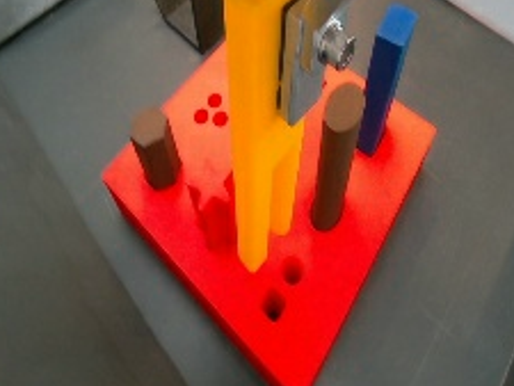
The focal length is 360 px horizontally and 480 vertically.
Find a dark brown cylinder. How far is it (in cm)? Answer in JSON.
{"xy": [346, 108], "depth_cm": 22.7}
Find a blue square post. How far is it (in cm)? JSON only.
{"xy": [396, 33], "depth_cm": 25.6}
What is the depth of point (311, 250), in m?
0.294
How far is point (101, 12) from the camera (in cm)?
52.8
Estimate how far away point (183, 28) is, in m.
0.491
